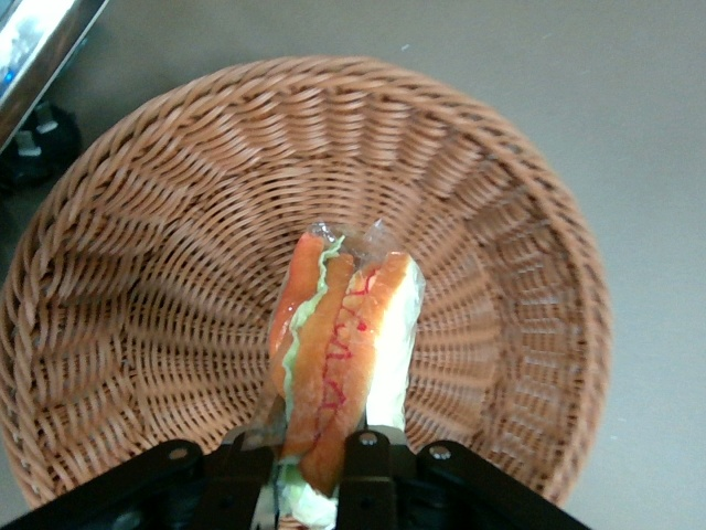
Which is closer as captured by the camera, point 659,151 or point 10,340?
point 10,340

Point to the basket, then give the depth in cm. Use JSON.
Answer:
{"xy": [142, 276], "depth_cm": 22.7}

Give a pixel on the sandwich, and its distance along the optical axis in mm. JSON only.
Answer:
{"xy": [343, 343], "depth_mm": 137}

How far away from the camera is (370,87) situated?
0.624ft

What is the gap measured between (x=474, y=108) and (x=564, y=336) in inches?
5.02

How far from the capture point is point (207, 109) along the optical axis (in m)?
0.184

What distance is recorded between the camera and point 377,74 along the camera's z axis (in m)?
0.190

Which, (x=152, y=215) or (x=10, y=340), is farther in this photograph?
(x=152, y=215)

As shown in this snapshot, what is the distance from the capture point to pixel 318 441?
11.5 cm

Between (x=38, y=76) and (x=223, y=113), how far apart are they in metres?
0.067

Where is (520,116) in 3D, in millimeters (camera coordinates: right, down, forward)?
(100, -94, 260)

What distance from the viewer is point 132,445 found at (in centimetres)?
23.1

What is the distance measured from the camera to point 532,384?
24.5 centimetres

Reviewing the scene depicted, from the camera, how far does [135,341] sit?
231 millimetres

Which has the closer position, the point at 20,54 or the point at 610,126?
the point at 20,54

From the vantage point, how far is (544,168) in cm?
20.5

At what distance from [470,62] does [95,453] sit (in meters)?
0.295

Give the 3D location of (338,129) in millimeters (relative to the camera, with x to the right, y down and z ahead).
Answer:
(-9, -71, 215)

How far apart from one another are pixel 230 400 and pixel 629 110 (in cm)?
30.2
